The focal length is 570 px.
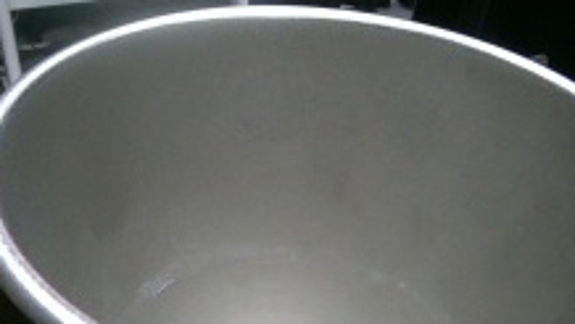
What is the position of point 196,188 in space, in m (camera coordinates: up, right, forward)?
(-0.005, -0.016, 0.101)

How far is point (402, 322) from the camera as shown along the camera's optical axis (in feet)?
0.365

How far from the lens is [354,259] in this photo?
0.379 feet

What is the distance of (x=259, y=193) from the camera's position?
0.108 metres

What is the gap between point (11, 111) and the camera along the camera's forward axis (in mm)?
62

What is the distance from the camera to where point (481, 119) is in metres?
0.089

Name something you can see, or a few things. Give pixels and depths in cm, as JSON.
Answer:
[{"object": "cup", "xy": [320, 285], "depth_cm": 12.1}]

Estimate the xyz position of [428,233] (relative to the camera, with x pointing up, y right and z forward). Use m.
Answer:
(-0.013, 0.024, 0.102)

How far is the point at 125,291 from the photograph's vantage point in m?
0.096

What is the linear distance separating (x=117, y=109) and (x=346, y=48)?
37mm

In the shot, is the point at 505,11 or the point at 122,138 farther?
the point at 505,11

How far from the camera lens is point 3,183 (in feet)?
0.191

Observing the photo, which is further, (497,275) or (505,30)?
(505,30)

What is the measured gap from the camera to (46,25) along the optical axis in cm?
198.1

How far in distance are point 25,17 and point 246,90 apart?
85.08 inches

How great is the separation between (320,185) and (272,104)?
19 millimetres

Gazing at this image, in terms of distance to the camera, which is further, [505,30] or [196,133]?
[505,30]

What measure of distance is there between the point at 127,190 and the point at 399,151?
0.046m
